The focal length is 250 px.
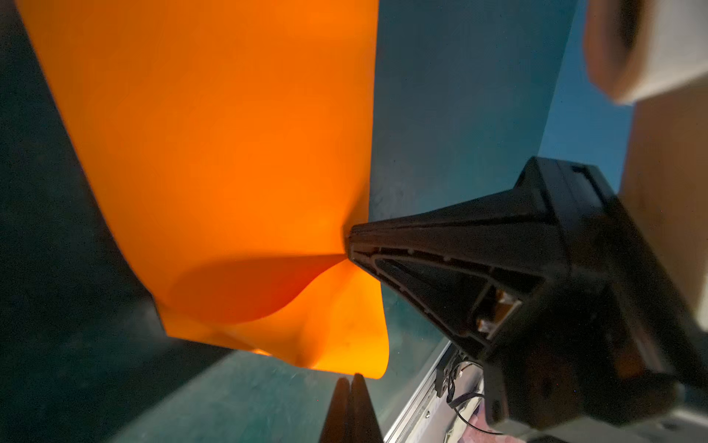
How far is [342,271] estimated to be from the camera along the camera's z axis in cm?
12.3

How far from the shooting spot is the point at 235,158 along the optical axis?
73 millimetres

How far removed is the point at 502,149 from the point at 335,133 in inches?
10.28

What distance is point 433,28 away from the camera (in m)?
0.131

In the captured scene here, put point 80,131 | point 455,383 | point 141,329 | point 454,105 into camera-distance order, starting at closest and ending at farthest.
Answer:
point 80,131, point 141,329, point 454,105, point 455,383

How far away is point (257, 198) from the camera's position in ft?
0.270

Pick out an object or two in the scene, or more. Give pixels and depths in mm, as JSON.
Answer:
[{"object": "paper", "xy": [214, 153], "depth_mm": 69}]

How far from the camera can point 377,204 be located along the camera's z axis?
13.8 centimetres

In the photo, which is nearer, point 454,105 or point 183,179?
point 183,179

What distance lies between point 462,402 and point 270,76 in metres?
0.469

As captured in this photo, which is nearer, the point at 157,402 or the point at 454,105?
the point at 157,402

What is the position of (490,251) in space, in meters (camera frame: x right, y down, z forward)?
(0.047, 0.005, 0.082)

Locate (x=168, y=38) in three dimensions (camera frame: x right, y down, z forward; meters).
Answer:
(-0.041, -0.042, 0.056)

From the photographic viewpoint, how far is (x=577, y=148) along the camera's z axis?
1.423 ft

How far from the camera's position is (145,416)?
0.259ft

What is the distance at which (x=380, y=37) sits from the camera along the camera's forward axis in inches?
4.14

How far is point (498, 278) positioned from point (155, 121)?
0.354 ft

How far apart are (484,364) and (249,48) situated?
5.45 inches
